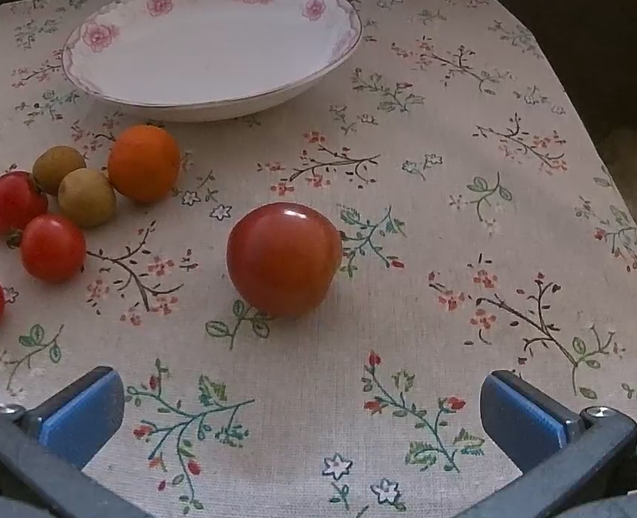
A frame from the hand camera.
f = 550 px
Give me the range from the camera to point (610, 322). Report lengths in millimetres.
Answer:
191 mm
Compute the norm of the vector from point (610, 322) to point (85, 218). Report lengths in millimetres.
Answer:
213 mm
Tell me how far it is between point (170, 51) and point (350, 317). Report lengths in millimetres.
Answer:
204 mm
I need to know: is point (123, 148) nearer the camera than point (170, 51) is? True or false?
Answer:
True
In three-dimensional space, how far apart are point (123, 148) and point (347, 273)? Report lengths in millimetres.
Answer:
103 mm
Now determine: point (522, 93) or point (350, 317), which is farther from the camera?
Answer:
Point (522, 93)
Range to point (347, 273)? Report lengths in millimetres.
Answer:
205 mm
